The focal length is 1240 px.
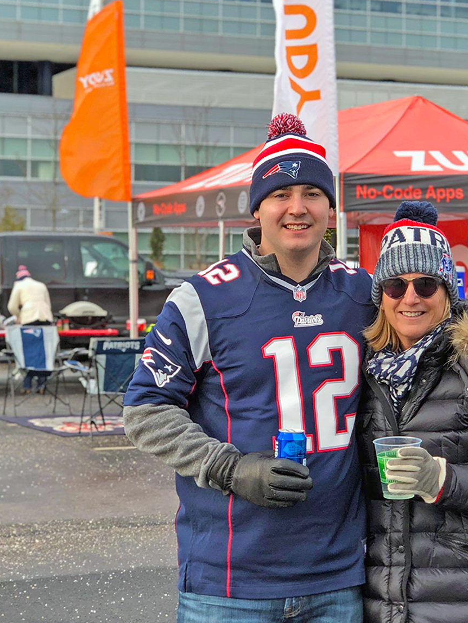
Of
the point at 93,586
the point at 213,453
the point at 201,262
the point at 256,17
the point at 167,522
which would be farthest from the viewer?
the point at 256,17

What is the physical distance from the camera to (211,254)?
173 ft

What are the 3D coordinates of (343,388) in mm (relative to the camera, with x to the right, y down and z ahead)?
(249, 175, 2809)

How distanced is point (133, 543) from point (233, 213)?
489 centimetres

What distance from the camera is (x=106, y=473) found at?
10132 mm

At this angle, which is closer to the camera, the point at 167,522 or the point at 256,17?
the point at 167,522

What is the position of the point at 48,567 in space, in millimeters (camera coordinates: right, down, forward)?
(-1022, 1413, 6970)

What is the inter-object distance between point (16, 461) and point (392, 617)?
27.0ft

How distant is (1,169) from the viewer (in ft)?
191

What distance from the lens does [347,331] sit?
9.40 feet

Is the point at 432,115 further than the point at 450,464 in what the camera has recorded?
Yes

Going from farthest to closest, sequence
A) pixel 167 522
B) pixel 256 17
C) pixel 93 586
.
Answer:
pixel 256 17 → pixel 167 522 → pixel 93 586

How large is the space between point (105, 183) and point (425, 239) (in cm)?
1069

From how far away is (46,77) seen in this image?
2623 inches

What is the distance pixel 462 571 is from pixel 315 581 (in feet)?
1.08

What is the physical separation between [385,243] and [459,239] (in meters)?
11.4

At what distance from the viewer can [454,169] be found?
37.5 feet

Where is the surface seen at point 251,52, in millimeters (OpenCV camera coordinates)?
(925, -14153, 67161)

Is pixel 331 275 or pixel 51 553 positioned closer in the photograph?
pixel 331 275

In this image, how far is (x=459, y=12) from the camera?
232 ft

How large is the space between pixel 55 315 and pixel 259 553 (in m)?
15.8

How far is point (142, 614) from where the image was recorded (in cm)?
598

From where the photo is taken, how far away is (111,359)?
39.8ft
